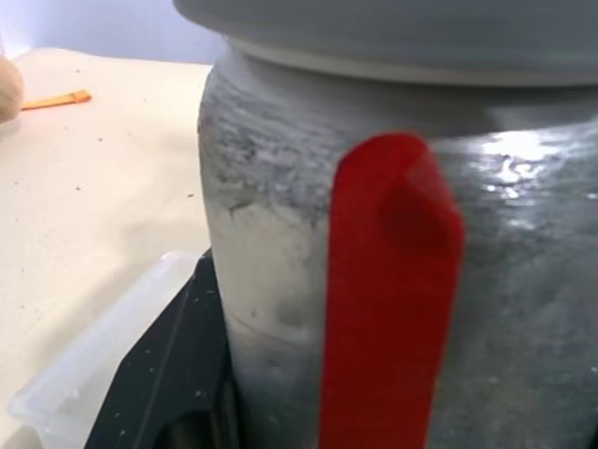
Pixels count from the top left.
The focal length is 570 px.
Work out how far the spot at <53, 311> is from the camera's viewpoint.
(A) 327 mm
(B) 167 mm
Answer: (A) 327 mm
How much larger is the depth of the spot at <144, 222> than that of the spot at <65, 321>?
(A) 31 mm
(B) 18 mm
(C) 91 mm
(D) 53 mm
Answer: (C) 91 mm
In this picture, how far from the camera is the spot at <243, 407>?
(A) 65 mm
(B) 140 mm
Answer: (A) 65 mm
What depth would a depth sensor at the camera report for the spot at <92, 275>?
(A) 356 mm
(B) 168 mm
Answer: (A) 356 mm
